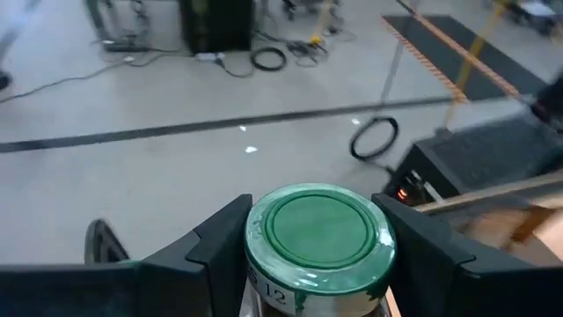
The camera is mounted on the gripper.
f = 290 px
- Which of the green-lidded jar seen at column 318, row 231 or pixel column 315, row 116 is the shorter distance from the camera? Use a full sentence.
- Comparing the green-lidded jar seen at column 318, row 231 and pixel column 315, row 116, the smaller distance from the camera belongs to the green-lidded jar seen at column 318, row 231.
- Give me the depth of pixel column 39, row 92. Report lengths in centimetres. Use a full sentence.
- The z-distance from the camera to pixel column 39, row 92 is 168 cm.
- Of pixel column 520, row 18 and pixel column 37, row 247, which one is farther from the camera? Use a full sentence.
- Comparing pixel column 520, row 18 and pixel column 37, row 247, the more distant object is pixel column 520, row 18.
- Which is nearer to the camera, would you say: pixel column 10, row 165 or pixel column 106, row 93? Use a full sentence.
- Out of pixel column 10, row 165 and pixel column 106, row 93, closest to the camera is pixel column 10, row 165.
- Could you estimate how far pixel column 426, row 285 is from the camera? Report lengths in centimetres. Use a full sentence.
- From the look of it, pixel column 426, row 285 is 7 cm from the camera.
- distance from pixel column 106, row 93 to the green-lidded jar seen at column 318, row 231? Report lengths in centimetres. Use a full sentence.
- The straight-line distance between pixel column 106, row 93 and the green-lidded jar seen at column 318, row 231 is 202 cm.
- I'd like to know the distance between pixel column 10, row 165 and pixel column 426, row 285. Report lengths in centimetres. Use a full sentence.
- A straight line from pixel column 10, row 165 to pixel column 426, row 285 would be 184 cm long.
